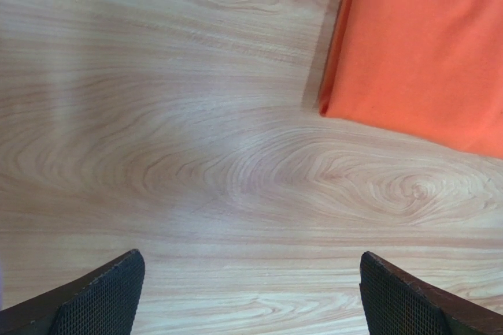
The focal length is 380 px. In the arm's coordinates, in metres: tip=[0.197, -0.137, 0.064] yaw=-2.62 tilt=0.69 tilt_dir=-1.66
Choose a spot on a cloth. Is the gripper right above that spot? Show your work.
Cloth: pixel (462, 73)
Going straight down, the gripper lands at: (204, 214)
Gap right in the picture ≈ 0.146 m
Gap up in the picture ≈ 0.073 m
Picture right, in the arm's axes = (cos(yaw), sin(yaw)) = (cos(-2.62), sin(-2.62)) = (-0.867, -0.498)
Picture up, in the arm's axes = (-sin(yaw), cos(yaw)) = (0.498, -0.867)
Move = gap right × picture right + gap up × picture up = 0.146 × (-0.867, -0.498) + 0.073 × (0.498, -0.867) = (-0.090, -0.136) m
Target = tip + move = (0.197, -0.137) + (-0.090, -0.136) = (0.107, -0.273) m
Length of the move = √((-0.090)² + (-0.136)²) = 0.163 m
Lined up (within 0.02 m)? 0.163 ≥ 0.02, so no
